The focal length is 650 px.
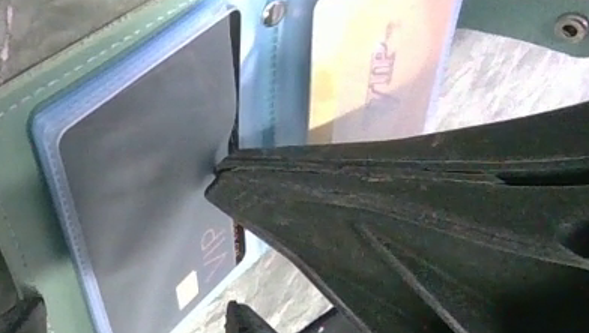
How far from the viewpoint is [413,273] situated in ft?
0.492

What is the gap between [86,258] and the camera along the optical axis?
0.139 metres

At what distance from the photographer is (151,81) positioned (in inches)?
5.21

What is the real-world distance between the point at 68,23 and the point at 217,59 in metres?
0.038

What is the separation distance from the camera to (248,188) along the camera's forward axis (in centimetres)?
15.3

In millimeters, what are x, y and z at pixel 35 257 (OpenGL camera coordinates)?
(-57, -20, -134)

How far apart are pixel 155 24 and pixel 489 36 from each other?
181 millimetres

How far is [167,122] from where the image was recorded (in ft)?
0.467

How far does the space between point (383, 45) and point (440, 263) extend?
6.3 cm

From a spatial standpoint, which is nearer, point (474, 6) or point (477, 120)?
point (474, 6)

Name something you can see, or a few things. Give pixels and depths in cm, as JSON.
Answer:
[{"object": "card holder", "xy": [3, 173], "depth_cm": 11.9}, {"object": "snap strap", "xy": [525, 11], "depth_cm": 22.7}]

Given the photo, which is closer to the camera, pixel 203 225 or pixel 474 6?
pixel 203 225

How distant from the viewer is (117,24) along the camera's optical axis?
0.125m

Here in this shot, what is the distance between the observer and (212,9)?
140 mm

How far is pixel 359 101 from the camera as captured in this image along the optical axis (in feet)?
0.613

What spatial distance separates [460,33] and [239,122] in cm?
12.1

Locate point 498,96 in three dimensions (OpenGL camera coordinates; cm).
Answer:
(9.0, 3.1, -32.7)
